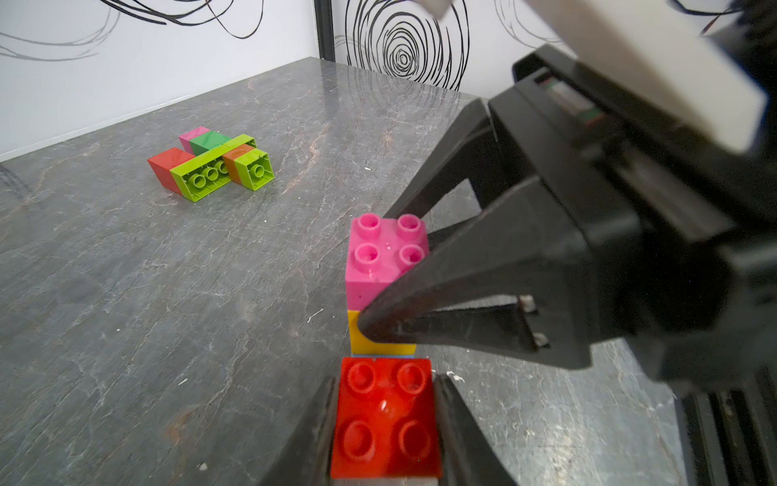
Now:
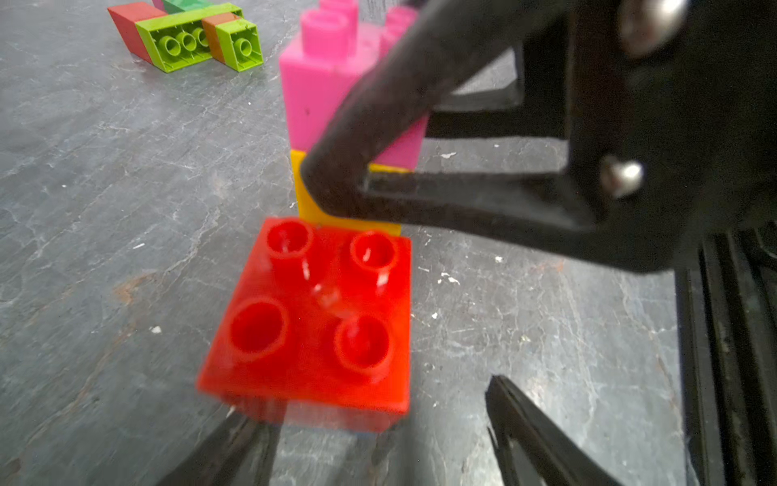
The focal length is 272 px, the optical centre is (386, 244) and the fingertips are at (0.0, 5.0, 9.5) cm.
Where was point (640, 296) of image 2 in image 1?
[633, 370]
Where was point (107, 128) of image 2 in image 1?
[150, 265]
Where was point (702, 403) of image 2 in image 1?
[713, 476]
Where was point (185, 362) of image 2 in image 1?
out of view
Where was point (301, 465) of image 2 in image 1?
out of view
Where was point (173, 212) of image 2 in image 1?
[209, 343]
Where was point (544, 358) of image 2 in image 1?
[550, 452]
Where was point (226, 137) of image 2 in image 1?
[248, 259]
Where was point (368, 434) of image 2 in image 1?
out of view
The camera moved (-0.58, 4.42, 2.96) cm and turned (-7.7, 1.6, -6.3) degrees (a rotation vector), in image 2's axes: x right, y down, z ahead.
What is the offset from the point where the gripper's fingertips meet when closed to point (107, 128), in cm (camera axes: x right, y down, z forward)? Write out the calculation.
Match in image 1: (150, 265)
Lens distortion: small, but non-square pixels can throw off triangulation
Depth by eye ≈ 20.3 cm
Right of the camera ≈ -20.8 cm
Down from the camera ≈ -8.2 cm
From the fingertips = (right, down, depth) - fingertips = (-20.8, -8.2, 20.3) - (0.0, 5.0, 9.5) = (-20.8, -13.2, 10.8) cm
Between the fingers? no
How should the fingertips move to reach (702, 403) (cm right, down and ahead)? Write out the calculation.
Match in image 1: (713, 476)
Lens distortion: small
Corrected for the turn = (713, 476) rotated by (7.7, -1.6, 6.3) degrees = (642, 442)
Shift in x = 642 - 702 = -60 px
Pixels from centre = 642 - 386 = 256 px
Depth = (focal length · move right - pixels from centre · move ahead) / shift = (272 · (-0.58) - 256 · 2.96) / (-60) = (-157.76 - 757.76) / (-60) = -915.52 / (-60) = 15.3 cm
Right of the camera ≈ 17.9 cm
Down from the camera ≈ 8.4 cm
From the fingertips = (right, down, depth) - fingertips = (17.9, 8.4, 15.3) - (0.0, 5.0, 9.5) = (17.9, 3.4, 5.8) cm
Between the fingers? no
